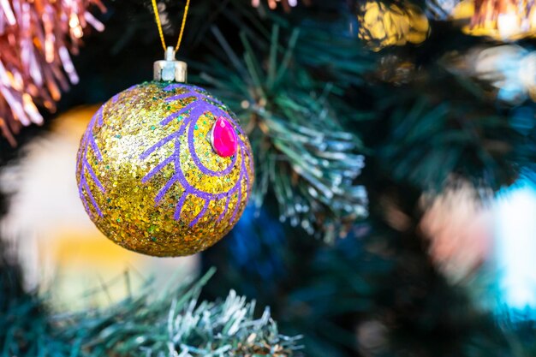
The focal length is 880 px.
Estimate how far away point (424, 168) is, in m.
0.407
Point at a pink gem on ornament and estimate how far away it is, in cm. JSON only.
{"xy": [223, 138], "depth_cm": 30.0}
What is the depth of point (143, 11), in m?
0.372
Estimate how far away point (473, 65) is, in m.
0.404
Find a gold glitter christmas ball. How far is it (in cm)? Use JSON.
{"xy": [163, 169], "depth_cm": 29.3}
